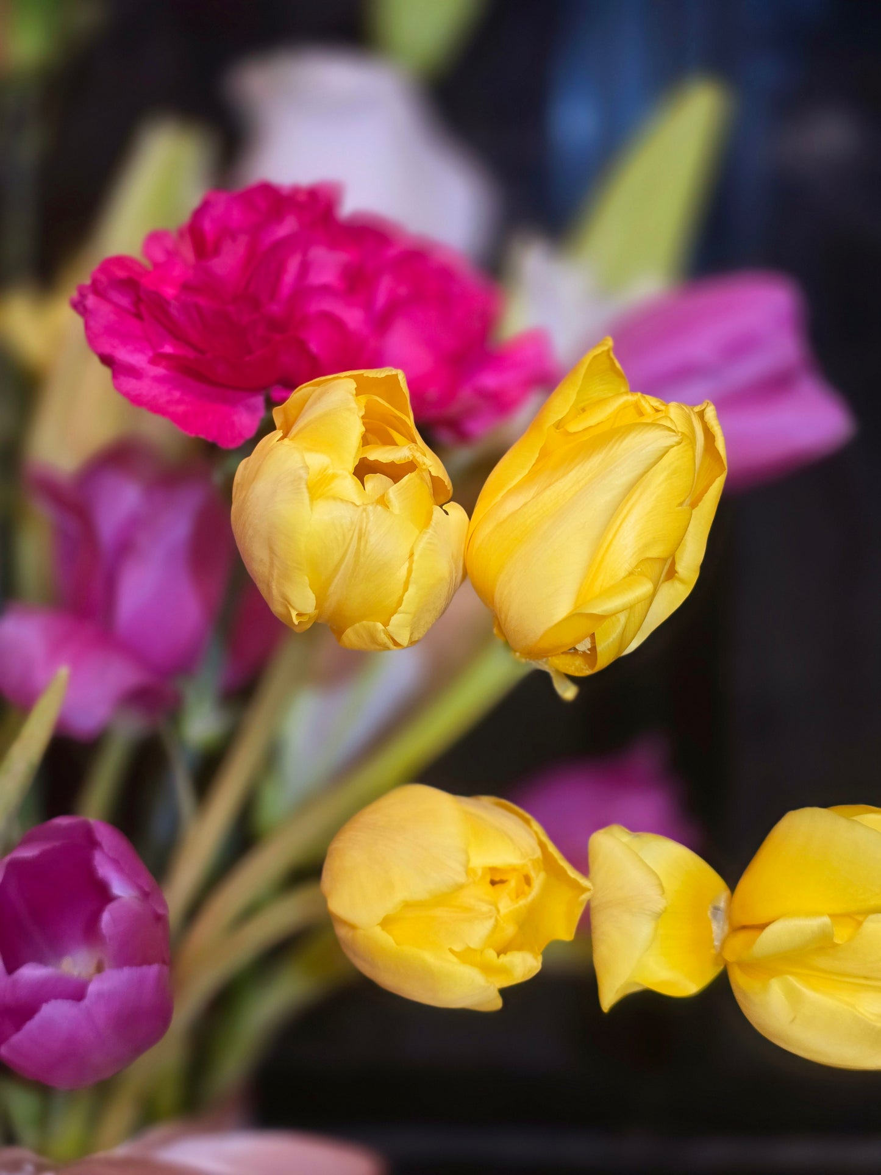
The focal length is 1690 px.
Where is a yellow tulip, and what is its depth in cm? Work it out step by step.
Pixel: (594, 519)
Opposite edges: (531, 660), (651, 397)
Apparent span = sqrt((651 - 531)^2 + (660 - 397)^2) = 289 px
True span: about 3.8 cm
Depth = focal length * true span / apparent span = 1690 * 3.8 / 289 = 22.2 cm
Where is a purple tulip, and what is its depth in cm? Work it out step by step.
Pixel: (739, 369)
Opposite edges: (655, 299), (835, 449)
Apparent span = sqrt((835 - 655)^2 + (449 - 299)^2) = 234 px
True span: about 4.5 cm
Depth = focal length * true span / apparent span = 1690 * 4.5 / 234 = 32.5 cm
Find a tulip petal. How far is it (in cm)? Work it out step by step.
Pixel: (695, 527)
Opposite edges: (630, 651), (712, 407)
Apparent span = sqrt((712 - 630)^2 + (651 - 407)^2) = 257 px
True span: about 3.5 cm
Depth = focal length * true span / apparent span = 1690 * 3.5 / 257 = 23.0 cm
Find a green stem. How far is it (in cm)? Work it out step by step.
Pixel: (360, 788)
Opposite edges: (188, 935), (514, 658)
Apparent span = sqrt((514 - 188)^2 + (935 - 658)^2) = 428 px
True span: about 7.8 cm
Depth = focal length * true span / apparent span = 1690 * 7.8 / 428 = 30.8 cm
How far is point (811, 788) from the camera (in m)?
0.432
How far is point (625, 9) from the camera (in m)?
0.456
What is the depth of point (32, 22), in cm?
41.0
